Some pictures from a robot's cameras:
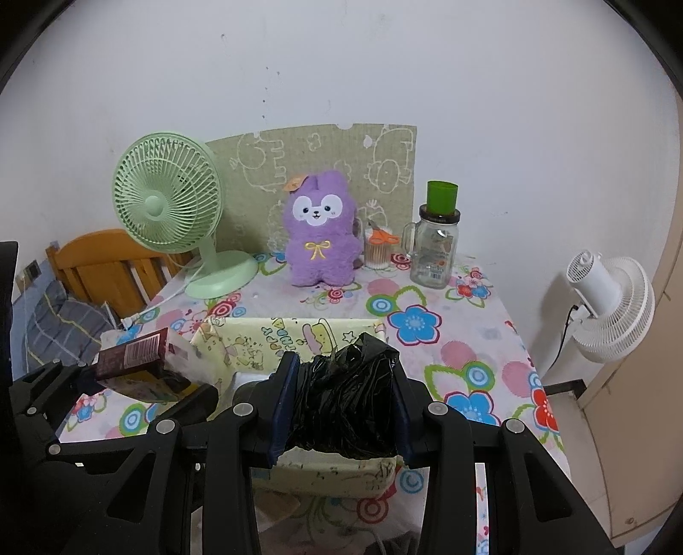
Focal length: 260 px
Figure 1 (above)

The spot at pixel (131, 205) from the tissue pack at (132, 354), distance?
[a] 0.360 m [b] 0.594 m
a
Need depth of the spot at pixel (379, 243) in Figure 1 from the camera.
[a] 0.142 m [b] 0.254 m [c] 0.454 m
c
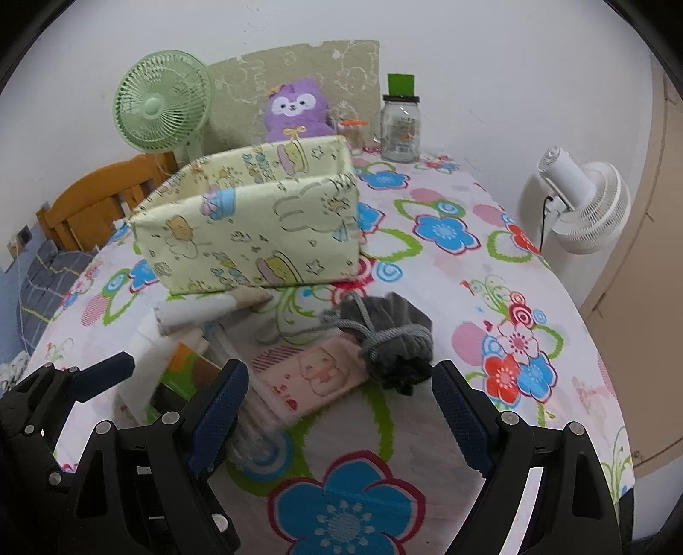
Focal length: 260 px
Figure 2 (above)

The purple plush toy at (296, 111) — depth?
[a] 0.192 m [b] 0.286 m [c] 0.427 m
c
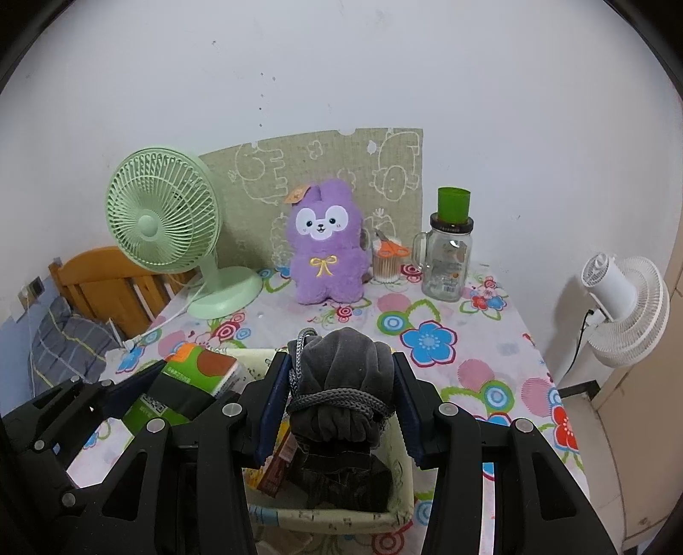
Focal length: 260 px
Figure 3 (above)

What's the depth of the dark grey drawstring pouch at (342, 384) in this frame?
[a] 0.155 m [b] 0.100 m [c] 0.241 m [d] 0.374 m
b
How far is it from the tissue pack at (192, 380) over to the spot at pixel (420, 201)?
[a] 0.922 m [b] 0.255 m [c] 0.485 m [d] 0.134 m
c
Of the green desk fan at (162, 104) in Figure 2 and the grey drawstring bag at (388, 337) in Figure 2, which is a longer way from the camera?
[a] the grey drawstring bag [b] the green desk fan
b
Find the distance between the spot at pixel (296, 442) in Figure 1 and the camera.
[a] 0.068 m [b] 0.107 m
b
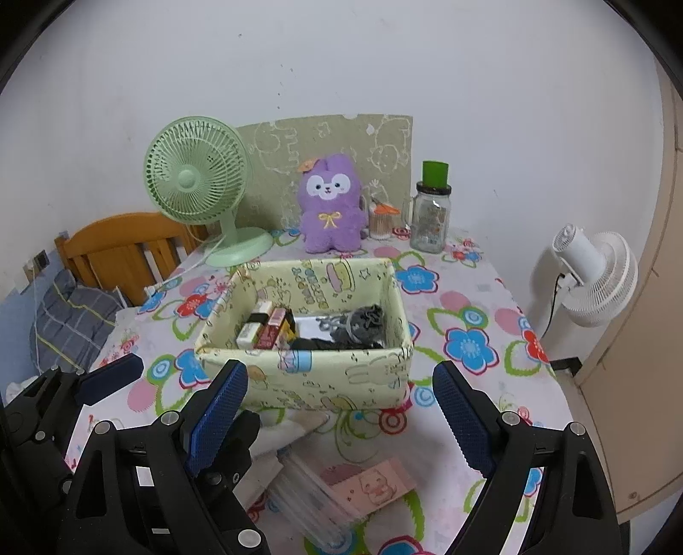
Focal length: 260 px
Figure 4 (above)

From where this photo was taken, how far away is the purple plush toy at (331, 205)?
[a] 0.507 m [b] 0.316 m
a
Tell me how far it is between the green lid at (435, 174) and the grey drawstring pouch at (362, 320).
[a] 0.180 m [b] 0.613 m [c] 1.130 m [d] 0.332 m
d
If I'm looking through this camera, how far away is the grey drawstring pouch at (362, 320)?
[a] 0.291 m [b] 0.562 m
a
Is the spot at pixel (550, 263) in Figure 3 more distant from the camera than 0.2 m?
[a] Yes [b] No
a
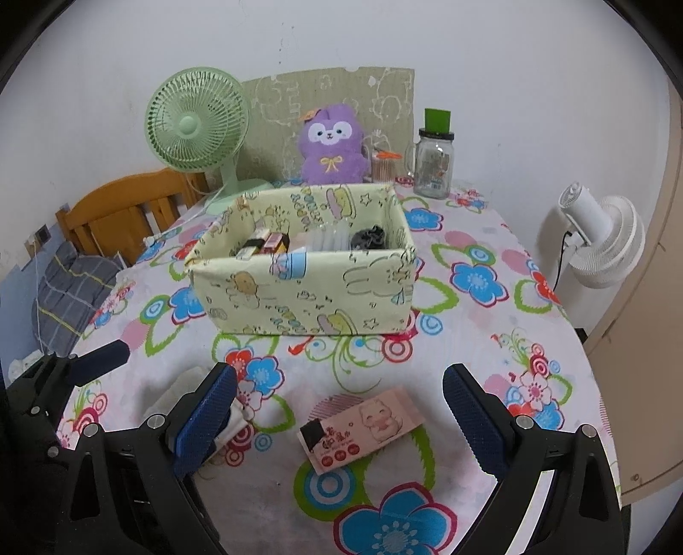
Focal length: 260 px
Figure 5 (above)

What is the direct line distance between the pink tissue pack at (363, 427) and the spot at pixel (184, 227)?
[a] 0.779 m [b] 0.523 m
b
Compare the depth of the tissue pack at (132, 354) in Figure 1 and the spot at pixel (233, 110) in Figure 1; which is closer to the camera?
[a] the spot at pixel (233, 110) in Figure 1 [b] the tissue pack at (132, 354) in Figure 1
b
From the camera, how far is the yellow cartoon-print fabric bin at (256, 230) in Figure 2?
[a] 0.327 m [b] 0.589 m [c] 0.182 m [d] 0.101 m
c
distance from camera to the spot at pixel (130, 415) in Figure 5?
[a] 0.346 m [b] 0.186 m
b
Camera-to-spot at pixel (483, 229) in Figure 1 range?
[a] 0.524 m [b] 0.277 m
a
